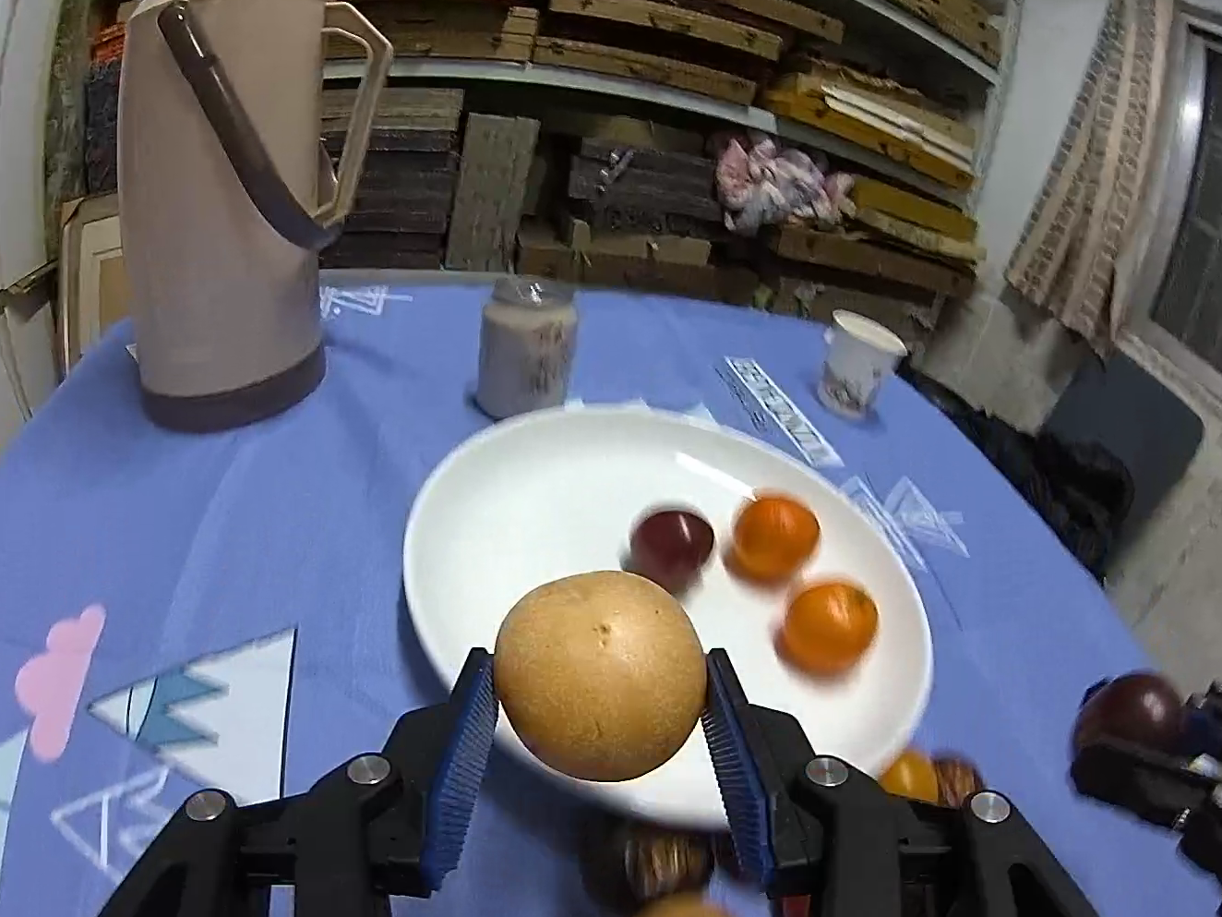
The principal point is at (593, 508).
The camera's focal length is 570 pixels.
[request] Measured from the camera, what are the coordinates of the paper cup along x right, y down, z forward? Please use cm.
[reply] [23.6, -14.9, 45.1]
